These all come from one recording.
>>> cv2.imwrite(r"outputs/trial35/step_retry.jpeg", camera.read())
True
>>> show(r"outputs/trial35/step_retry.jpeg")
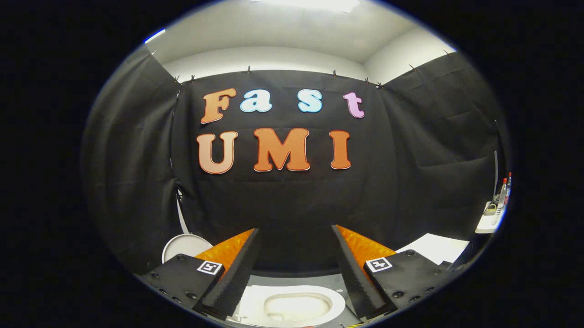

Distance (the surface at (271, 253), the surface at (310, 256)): 346 millimeters
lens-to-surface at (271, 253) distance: 1093 millimeters
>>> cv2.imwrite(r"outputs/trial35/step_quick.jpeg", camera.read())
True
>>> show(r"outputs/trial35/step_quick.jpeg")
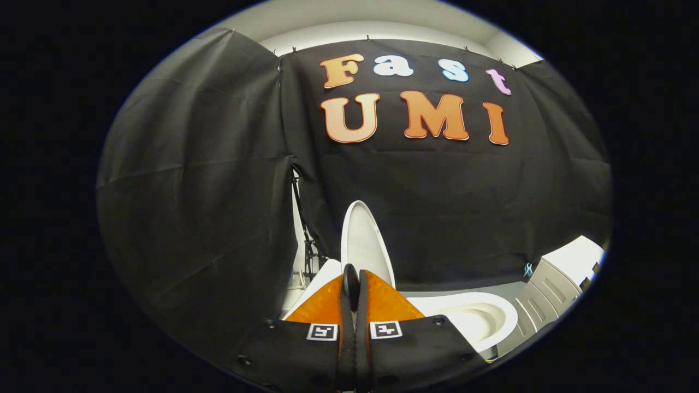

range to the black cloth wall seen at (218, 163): 584 millimeters
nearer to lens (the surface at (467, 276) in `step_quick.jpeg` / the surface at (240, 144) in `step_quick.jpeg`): the surface at (240, 144) in `step_quick.jpeg`
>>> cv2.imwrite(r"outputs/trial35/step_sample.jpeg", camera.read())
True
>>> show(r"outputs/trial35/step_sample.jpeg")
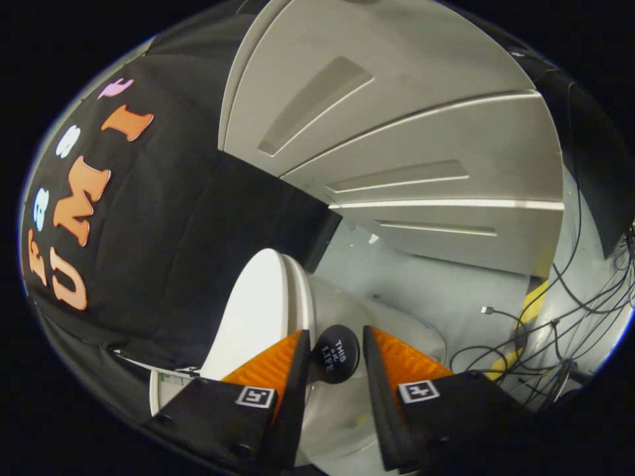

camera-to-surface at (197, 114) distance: 603 millimeters
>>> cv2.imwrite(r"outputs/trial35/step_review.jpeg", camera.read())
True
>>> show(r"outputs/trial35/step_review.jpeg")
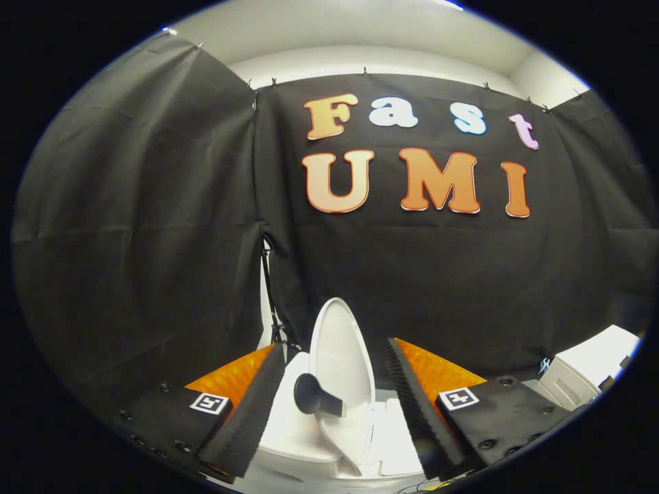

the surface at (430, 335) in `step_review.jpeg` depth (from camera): 1064 millimeters
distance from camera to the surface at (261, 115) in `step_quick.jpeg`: 807 millimeters
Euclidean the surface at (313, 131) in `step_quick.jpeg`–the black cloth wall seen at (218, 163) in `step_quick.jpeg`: 680 millimeters
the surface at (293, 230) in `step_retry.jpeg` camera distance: 1078 millimeters
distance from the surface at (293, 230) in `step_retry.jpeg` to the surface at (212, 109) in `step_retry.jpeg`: 1327 millimeters
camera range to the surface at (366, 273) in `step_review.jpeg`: 1106 millimeters
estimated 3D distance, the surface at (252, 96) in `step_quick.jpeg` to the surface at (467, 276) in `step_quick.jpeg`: 2090 millimeters
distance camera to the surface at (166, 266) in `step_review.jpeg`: 629 millimeters
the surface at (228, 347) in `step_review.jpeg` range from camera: 881 millimeters
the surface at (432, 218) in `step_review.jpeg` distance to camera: 969 millimeters
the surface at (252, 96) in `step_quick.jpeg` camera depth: 695 millimeters
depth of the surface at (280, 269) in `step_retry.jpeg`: 1123 millimeters
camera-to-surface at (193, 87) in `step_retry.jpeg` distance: 996 millimeters
